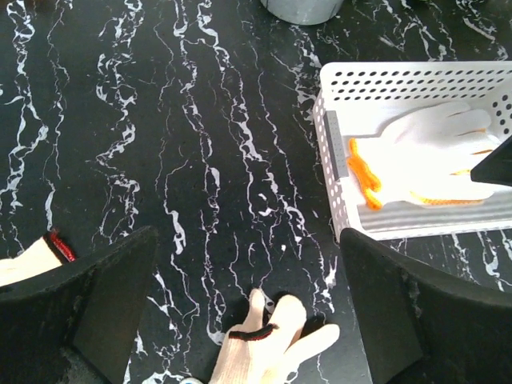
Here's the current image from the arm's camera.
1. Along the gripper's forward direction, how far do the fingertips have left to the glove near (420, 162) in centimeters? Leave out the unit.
21.7
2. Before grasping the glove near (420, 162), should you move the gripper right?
yes
